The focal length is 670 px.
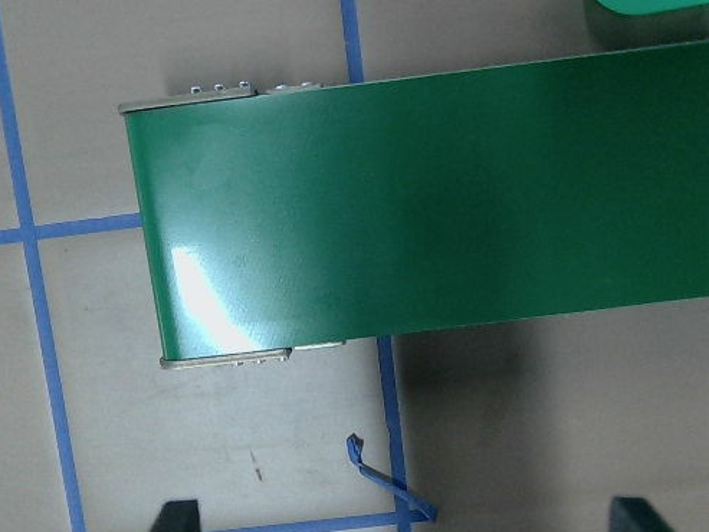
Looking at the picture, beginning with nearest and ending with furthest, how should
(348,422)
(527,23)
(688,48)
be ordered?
(688,48) → (527,23) → (348,422)

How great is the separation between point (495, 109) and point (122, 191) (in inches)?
10.13

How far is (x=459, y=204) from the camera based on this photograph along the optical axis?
39.0 cm

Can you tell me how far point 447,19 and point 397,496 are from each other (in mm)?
339

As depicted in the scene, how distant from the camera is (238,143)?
38.8 centimetres

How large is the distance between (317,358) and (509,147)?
7.87 inches

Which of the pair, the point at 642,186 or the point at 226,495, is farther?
the point at 226,495

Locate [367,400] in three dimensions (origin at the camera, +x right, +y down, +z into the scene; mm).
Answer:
(9, 97, 479)

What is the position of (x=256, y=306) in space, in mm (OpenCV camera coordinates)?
(-58, 25, 399)

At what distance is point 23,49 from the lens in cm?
45.1

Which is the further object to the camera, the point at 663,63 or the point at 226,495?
the point at 226,495

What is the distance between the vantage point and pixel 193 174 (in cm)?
39.1

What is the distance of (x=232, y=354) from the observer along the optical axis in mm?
403

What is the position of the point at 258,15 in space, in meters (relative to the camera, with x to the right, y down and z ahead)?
(-0.065, -0.169, 0.448)

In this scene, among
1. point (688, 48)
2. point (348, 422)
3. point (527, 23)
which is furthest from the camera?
point (348, 422)

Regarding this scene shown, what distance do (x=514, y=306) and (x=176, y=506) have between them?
29.1cm

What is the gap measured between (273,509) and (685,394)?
1.015ft

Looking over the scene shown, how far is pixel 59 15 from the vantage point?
44.9 cm

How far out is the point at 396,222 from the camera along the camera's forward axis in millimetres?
392

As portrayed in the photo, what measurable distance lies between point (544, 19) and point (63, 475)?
0.468 meters

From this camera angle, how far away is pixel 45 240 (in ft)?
1.529

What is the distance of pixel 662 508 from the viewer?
487 millimetres
